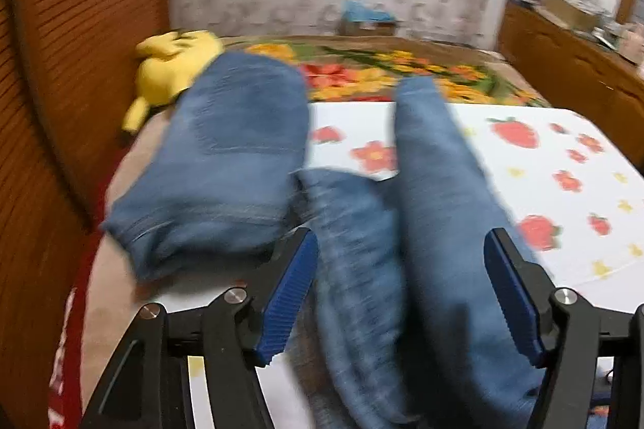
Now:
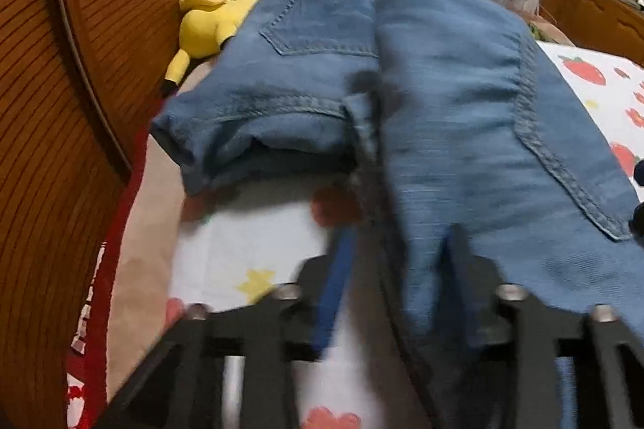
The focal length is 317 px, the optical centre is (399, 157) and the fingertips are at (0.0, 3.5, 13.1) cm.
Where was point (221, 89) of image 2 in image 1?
[154, 193]
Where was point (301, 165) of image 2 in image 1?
[223, 259]
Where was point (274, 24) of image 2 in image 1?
[205, 110]
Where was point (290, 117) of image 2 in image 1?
[209, 224]
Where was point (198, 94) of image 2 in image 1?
[136, 197]
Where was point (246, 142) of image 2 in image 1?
[175, 245]
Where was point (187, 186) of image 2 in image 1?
[135, 271]
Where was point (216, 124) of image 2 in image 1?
[151, 229]
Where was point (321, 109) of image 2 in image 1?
[235, 217]
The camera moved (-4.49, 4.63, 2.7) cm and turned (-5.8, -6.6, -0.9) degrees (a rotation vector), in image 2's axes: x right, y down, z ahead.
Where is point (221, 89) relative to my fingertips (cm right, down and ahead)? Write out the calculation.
In image 1: (154, 193)
Lens distortion: too large to triangulate
Depth by eye ≈ 16.4 cm
Right of the camera ≈ -10.6 cm
Down from the camera ≈ -4.0 cm
Offset = (right, down, depth) - fingertips = (-10.6, -4.0, 16.4) - (0.0, 3.5, 13.1) = (-10.6, -7.5, 3.3) cm
Between the fingers? no
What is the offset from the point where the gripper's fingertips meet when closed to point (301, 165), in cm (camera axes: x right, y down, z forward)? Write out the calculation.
In image 1: (223, 259)
Lens distortion: too large to triangulate
Depth by eye ≈ 18.6 cm
Right of the camera ≈ -5.9 cm
Down from the camera ≈ 0.5 cm
Offset = (right, down, depth) - fingertips = (-5.9, 0.5, 18.6) - (0.0, 3.5, 13.1) = (-5.9, -3.0, 5.5) cm
Between the fingers? no
